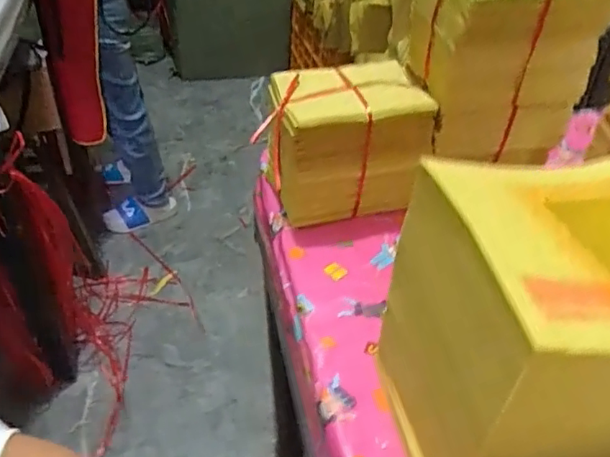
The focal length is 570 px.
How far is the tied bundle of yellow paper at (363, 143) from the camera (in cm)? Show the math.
Edge pixels: (268, 141), (432, 141)
Real size ≈ 19.5 cm
Size in the image = 432 - 268 = 164 px
Depth = focal length × real size / size in the image = 570 × 19.5 / 164 = 67.8 cm
